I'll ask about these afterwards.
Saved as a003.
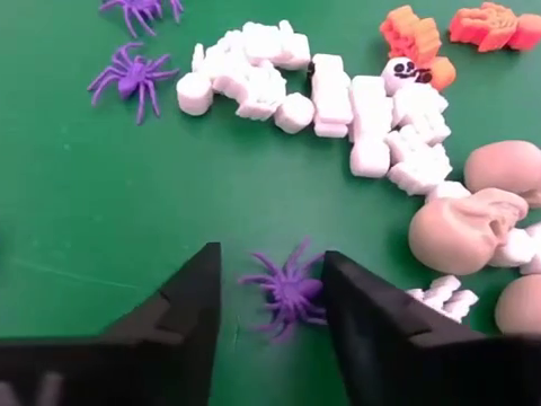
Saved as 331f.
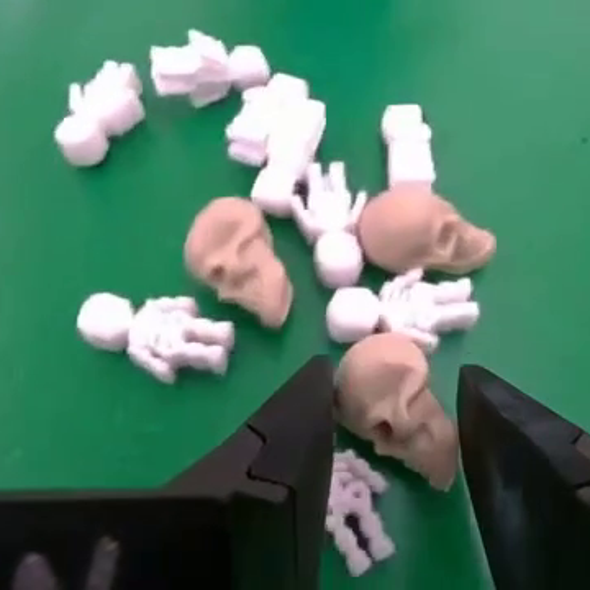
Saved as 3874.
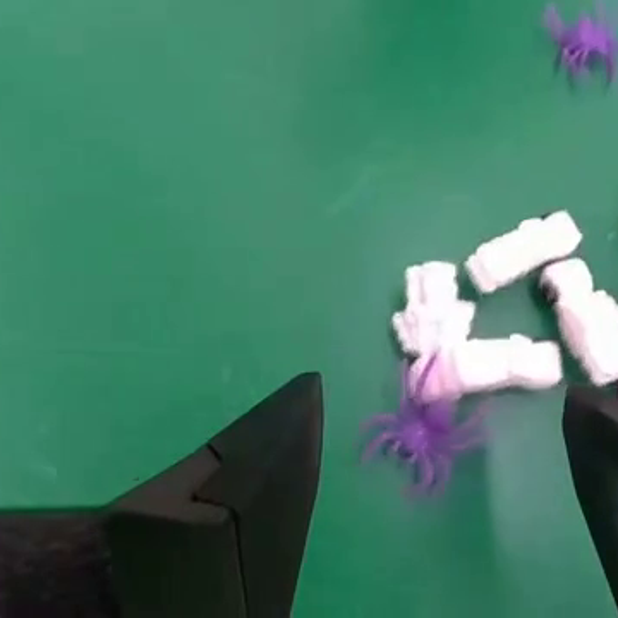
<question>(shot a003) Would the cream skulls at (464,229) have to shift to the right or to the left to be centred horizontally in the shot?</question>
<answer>left</answer>
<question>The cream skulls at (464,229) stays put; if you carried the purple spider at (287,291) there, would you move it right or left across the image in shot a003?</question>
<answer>right</answer>
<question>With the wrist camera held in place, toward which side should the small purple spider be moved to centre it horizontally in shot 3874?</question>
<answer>left</answer>
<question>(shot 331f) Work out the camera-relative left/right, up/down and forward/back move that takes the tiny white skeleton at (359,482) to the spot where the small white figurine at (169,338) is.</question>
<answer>left by 1.7 inches, up by 1.1 inches, forward by 0.4 inches</answer>
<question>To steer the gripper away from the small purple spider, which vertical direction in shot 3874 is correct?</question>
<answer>down</answer>
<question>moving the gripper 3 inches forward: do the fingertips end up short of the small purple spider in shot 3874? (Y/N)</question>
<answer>Y</answer>
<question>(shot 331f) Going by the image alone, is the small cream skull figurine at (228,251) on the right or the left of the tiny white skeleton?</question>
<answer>left</answer>
